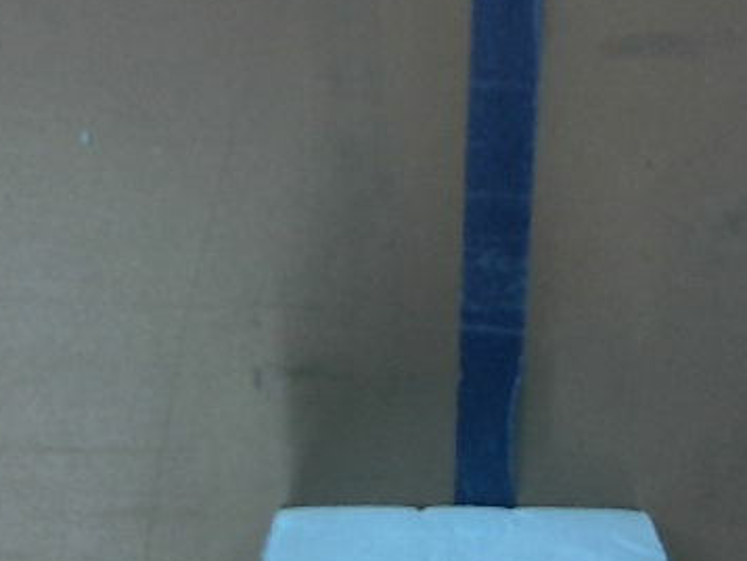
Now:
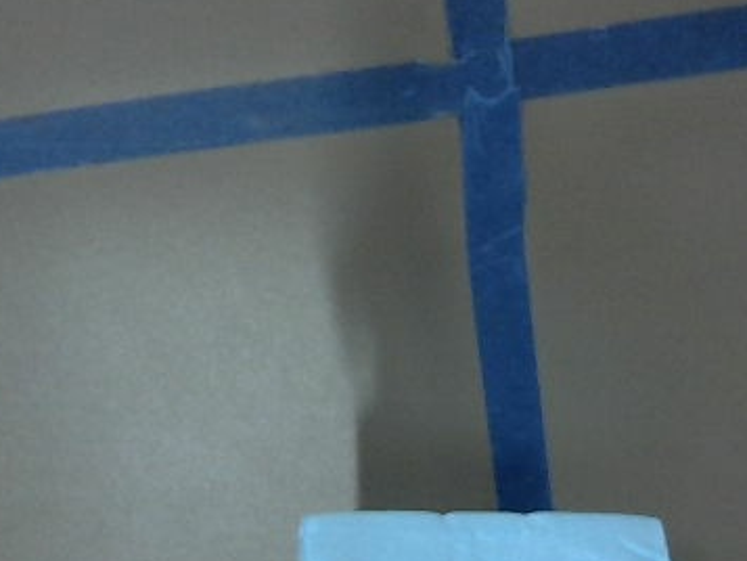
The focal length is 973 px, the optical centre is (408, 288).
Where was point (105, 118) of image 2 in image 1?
out of view
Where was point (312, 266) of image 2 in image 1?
out of view
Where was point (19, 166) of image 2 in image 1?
out of view
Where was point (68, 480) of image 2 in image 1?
out of view
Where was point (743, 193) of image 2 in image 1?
out of view
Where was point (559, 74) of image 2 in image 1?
out of view
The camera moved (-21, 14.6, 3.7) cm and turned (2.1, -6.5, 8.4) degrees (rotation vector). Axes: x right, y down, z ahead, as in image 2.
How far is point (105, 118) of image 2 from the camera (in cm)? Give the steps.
Match in image 1: out of view, so can't triangulate
Estimated depth ≈ 16.8 cm
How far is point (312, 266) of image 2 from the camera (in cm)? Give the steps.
Match in image 1: out of view, so can't triangulate
Estimated depth ≈ 17.2 cm
